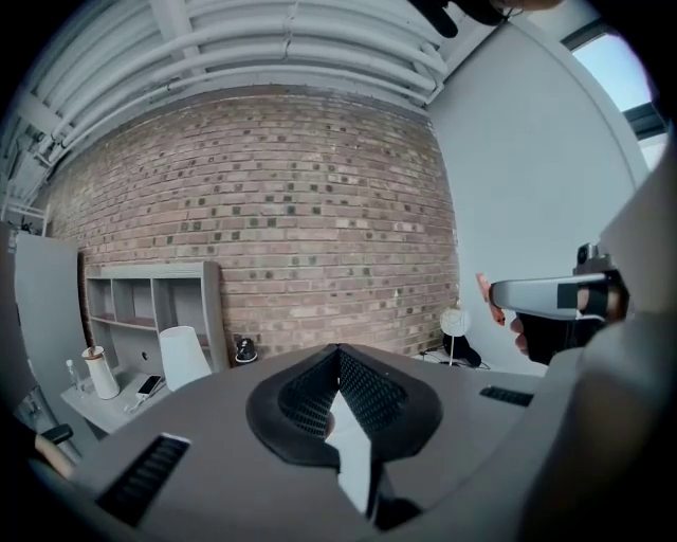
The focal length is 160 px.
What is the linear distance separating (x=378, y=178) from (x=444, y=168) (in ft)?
2.075

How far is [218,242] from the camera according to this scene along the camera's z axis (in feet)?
1.989

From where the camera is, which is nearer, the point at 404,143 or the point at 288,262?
the point at 288,262

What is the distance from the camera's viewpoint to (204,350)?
0.474 metres

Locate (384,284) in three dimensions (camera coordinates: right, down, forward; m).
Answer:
(0.244, 0.081, 0.787)

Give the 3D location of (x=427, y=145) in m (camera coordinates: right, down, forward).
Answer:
(0.667, -0.896, 0.899)

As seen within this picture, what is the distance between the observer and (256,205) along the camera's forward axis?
646mm

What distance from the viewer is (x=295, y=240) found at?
0.687 metres

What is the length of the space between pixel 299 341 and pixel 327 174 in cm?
81.4

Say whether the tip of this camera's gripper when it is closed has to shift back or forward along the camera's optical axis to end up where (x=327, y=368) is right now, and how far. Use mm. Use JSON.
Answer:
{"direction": "back", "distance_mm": 21}

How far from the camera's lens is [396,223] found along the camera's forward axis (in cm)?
80.7

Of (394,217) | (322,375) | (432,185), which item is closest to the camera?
(322,375)

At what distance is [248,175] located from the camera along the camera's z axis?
0.633m

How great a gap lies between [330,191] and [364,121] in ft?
1.931

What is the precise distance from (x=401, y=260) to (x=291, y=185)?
667mm

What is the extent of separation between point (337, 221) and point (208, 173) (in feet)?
2.261

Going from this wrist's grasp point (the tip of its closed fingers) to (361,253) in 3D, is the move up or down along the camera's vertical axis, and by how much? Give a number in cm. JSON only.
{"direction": "up", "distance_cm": 12.4}

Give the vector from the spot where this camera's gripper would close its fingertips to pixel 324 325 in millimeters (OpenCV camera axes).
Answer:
(-65, 213, 604)

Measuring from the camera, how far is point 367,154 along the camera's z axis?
2.549ft

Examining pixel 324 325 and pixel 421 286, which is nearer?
pixel 324 325

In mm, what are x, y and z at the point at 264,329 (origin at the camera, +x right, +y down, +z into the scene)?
(-319, 275, 652)

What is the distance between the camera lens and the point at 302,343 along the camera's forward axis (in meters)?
0.689

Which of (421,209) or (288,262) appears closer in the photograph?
(288,262)

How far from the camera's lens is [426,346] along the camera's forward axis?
85.8cm

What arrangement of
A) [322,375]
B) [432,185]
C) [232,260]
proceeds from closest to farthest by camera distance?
[322,375], [232,260], [432,185]

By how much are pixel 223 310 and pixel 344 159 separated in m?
0.944

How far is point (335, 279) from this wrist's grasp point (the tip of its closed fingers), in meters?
0.619
